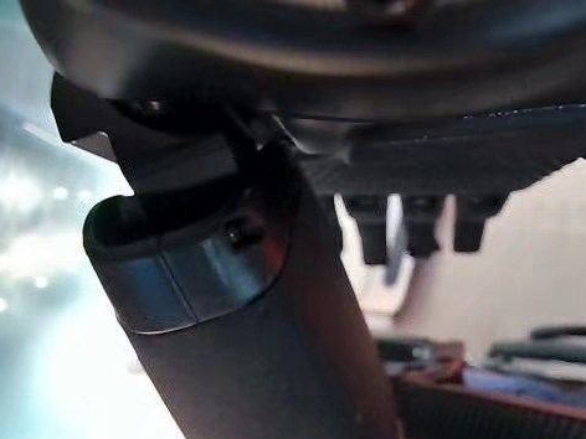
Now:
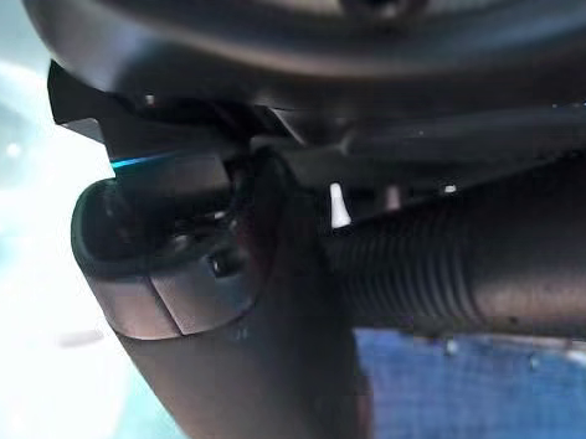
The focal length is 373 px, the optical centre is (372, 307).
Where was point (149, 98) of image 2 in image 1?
on the gripper
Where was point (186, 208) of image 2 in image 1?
on the gripper
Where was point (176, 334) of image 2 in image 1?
on the gripper
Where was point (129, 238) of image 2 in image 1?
on the gripper
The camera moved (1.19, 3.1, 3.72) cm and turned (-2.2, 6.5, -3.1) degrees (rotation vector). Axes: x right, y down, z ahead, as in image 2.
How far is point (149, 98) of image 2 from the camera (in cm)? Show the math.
Same point in image 1: it moves with the camera, so can't triangulate
Estimated depth ≈ 4.9 cm
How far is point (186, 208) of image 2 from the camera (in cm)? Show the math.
Same point in image 1: it moves with the camera, so can't triangulate
Estimated depth ≈ 5.6 cm
